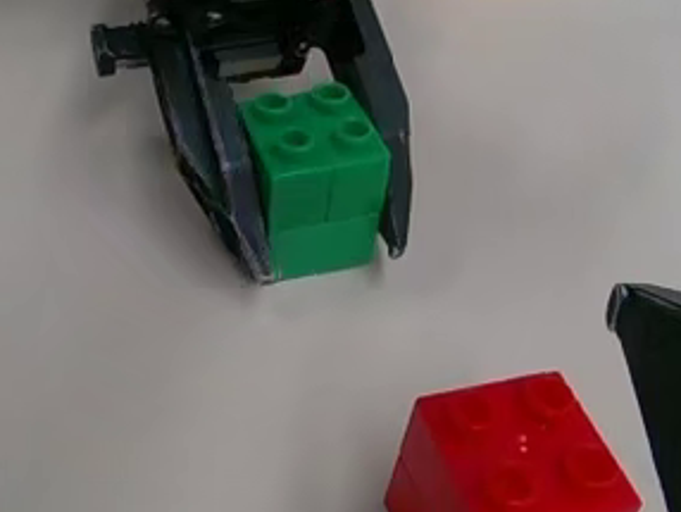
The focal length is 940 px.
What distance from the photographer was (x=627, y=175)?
0.955 ft

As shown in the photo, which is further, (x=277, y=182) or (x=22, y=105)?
(x=22, y=105)

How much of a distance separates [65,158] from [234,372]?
3.56 inches

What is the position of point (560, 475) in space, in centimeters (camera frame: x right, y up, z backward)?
(3.7, -3.8, -16.8)

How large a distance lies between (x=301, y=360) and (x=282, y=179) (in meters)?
0.04

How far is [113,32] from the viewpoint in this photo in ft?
0.83

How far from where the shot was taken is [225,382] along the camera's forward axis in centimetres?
21.9

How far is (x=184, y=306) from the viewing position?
0.768ft

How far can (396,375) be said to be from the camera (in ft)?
0.75

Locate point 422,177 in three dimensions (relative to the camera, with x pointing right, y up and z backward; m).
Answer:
(0.024, 0.023, -0.281)

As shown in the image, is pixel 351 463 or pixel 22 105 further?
pixel 22 105

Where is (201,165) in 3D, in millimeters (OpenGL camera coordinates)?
(-35, 23, -234)

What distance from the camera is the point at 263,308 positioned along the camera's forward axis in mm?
237

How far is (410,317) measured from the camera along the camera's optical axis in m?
0.24

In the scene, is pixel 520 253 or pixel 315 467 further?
pixel 520 253

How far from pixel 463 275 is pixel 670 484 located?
161 millimetres

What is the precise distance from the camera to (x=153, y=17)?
0.810 feet

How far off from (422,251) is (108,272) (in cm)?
8.4

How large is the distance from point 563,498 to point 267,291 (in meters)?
0.10

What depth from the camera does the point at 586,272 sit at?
0.26 metres

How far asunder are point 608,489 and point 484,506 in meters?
0.02
